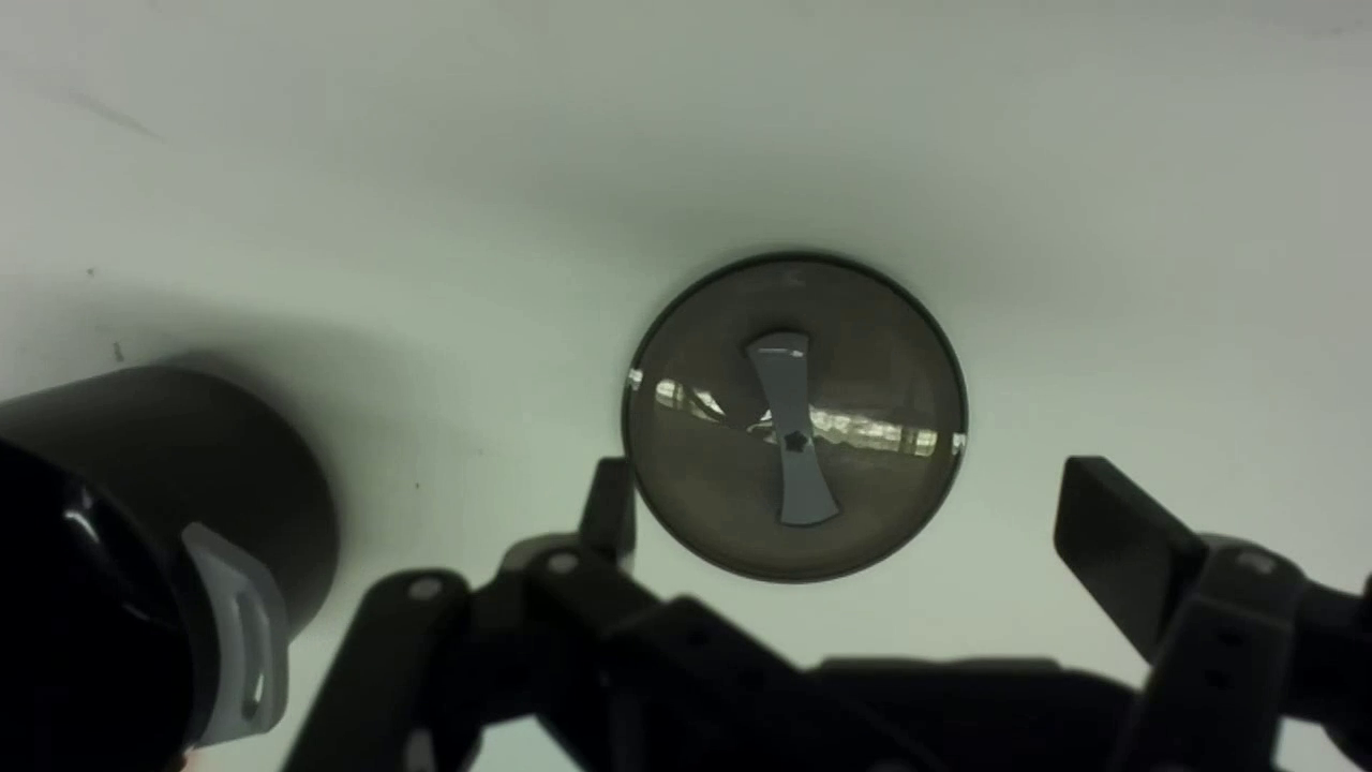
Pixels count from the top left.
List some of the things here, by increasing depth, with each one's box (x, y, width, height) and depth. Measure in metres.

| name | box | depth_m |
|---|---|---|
| black pot | [0, 368, 338, 403] | 0.197 |
| glass pot lid | [623, 253, 344, 328] | 0.257 |

